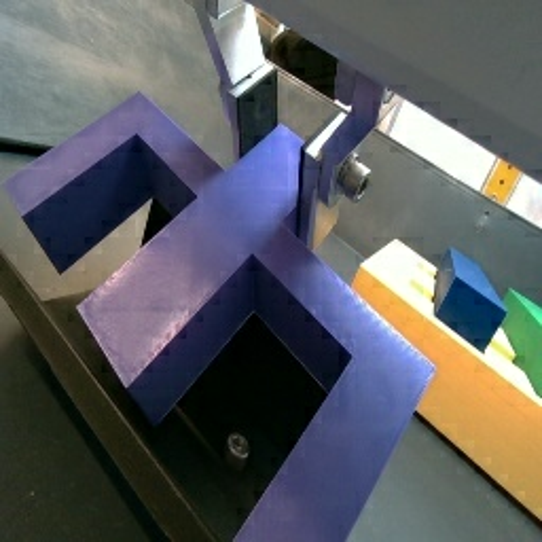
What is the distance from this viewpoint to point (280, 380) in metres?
0.15

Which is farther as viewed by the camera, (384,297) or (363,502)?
(384,297)

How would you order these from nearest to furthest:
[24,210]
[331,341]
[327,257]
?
[331,341] < [24,210] < [327,257]

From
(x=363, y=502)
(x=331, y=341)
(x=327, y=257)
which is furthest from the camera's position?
(x=327, y=257)

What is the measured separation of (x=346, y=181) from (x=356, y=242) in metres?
0.45

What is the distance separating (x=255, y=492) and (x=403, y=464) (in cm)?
11.4

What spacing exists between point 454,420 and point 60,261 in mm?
256

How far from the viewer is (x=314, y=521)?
81mm

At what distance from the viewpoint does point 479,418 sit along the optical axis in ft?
0.74

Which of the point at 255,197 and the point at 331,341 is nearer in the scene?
the point at 331,341

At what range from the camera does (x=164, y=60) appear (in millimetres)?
404

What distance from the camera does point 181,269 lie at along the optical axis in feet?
0.37

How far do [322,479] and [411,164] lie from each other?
0.50m

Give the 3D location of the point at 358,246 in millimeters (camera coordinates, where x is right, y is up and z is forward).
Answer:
(155, 30, 547)

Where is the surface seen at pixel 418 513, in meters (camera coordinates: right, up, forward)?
(0.081, -0.097, 0.174)

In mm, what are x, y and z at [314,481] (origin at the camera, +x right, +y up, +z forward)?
(13, -41, 84)

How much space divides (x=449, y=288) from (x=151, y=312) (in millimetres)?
219

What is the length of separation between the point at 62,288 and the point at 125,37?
27.0cm

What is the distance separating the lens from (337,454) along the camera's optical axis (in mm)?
87

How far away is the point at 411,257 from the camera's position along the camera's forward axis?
0.41 meters

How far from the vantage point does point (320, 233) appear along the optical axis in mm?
141

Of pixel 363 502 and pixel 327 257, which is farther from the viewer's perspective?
pixel 327 257

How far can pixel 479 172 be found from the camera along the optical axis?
2.059 feet
